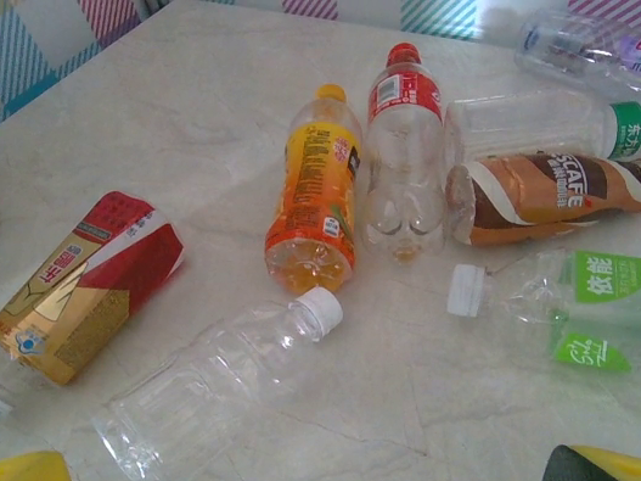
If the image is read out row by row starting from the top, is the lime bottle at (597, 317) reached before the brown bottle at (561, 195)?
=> no
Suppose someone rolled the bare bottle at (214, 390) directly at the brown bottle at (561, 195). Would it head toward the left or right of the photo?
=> right
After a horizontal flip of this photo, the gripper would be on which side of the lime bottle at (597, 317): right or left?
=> right
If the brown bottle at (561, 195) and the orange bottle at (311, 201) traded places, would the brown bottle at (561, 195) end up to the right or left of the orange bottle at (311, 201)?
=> left
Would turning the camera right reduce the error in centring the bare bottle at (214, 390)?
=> no
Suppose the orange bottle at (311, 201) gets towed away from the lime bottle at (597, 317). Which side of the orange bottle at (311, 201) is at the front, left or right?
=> left
